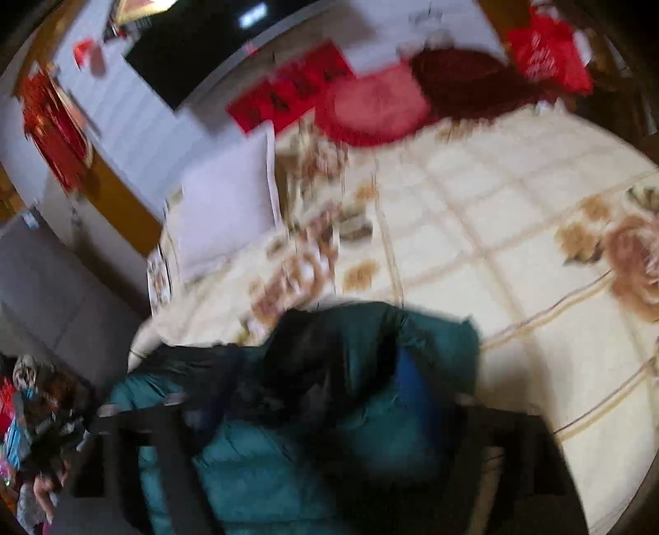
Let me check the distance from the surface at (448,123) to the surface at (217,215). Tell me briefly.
I'd say 706 mm.

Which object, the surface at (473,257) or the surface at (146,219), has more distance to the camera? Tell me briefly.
The surface at (146,219), I'd say.

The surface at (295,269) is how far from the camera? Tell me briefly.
I'd estimate 408 mm.

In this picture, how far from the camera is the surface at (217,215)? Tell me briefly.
650 mm.

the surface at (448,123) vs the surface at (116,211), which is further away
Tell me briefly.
The surface at (116,211) is further away.

